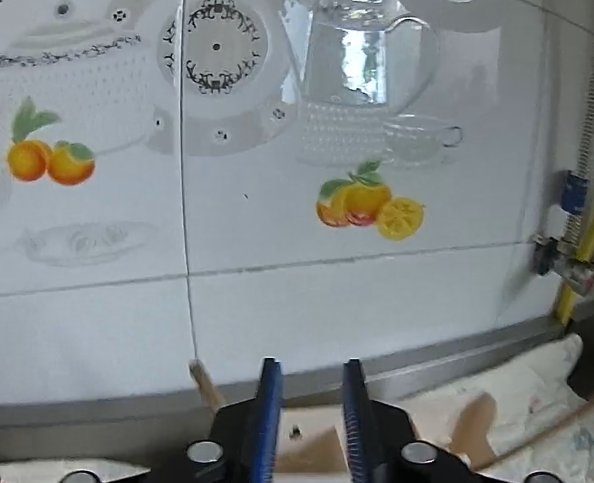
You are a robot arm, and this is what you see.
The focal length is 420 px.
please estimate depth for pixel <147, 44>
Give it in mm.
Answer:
237 mm
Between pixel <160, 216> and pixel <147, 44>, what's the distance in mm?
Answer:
119 mm
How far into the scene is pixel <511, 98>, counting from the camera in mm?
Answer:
336 mm
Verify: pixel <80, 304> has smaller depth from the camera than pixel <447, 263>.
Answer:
yes
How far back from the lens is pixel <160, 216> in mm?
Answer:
281 mm
